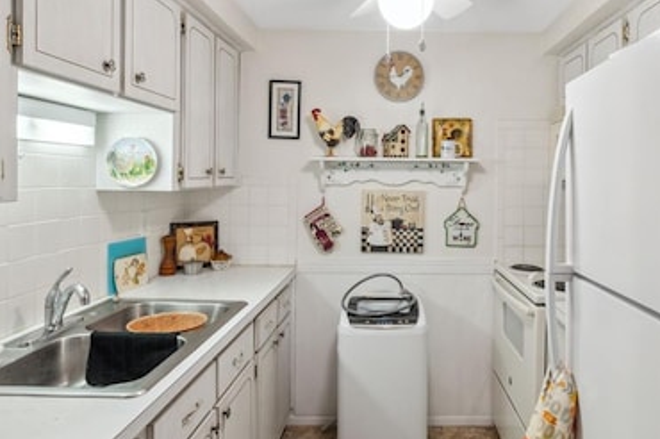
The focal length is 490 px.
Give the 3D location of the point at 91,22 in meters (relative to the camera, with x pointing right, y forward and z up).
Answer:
(-0.69, 1.52, 0.59)

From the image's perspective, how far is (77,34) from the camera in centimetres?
145

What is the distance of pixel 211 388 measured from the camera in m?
1.68

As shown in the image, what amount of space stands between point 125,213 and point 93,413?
1379 mm

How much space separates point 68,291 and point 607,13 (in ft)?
7.87

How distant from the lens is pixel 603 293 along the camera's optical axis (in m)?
1.00

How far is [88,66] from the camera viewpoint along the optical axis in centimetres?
152

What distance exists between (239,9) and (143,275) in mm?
1438

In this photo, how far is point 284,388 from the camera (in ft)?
9.40

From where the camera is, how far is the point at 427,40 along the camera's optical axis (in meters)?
2.85

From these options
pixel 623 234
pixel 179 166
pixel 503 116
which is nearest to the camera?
pixel 623 234

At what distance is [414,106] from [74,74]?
190cm

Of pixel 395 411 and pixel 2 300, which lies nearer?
pixel 2 300

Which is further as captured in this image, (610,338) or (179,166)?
(179,166)

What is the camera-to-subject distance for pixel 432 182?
289cm

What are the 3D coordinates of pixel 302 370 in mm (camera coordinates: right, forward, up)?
(-135, 3059, -881)

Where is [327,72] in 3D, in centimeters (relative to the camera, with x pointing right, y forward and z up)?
(0, 293, 90)

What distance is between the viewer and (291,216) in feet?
9.93

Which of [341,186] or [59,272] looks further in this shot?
[341,186]

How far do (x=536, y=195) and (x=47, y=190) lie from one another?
2.42 meters

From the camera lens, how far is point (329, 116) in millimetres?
2947

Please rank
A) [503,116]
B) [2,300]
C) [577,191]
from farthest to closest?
1. [503,116]
2. [2,300]
3. [577,191]

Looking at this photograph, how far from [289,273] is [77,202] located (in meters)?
1.15
